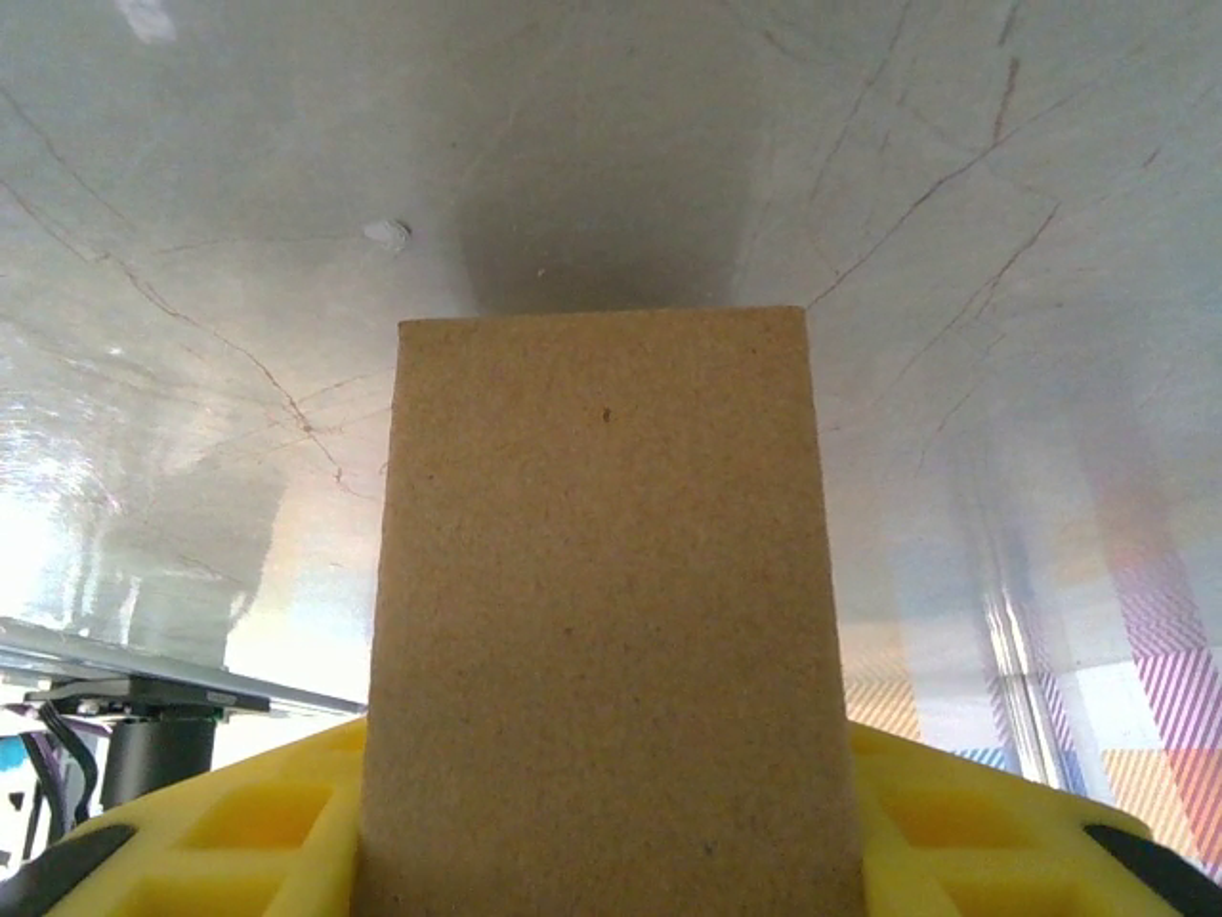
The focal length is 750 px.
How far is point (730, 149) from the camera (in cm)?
7.0
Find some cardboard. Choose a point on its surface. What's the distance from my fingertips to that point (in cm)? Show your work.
Where the fingertips would meet: at (606, 745), depth ≈ 9.3 cm
Cardboard: at (608, 734), depth ≈ 6.5 cm
Ahead = object depth - fingertip depth = 6.5 - 9.3 = -2.8 cm
Right of the fingertips ≈ 0.0 cm
Down from the fingertips ≈ -1.2 cm
Total distance = sqrt(ahead^2 + right^2 + down^2) = sqrt((-2.8)^2 + 0.0^2 + (-1.2)^2) = 3.0 cm
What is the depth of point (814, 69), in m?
0.062
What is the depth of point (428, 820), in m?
0.063
